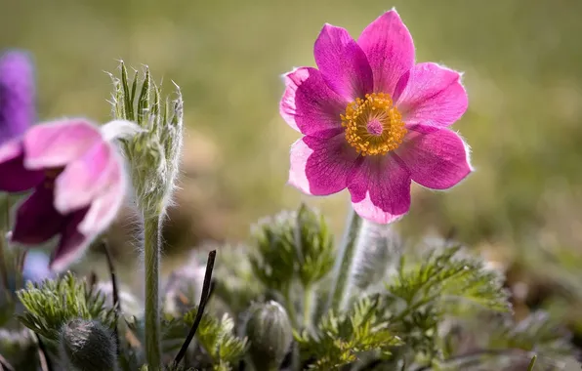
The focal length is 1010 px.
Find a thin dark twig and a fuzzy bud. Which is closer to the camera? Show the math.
Thin dark twig: pixel (114, 293), depth ≈ 33.3 cm
Fuzzy bud: pixel (150, 138), depth ≈ 28.2 cm
Depths: 28.2 < 33.3
Closer: fuzzy bud
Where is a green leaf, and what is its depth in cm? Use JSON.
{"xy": [449, 281], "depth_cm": 33.0}
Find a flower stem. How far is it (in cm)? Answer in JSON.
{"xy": [345, 262], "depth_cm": 33.4}
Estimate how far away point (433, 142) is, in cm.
30.2
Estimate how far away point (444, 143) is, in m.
0.299
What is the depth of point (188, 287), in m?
0.367
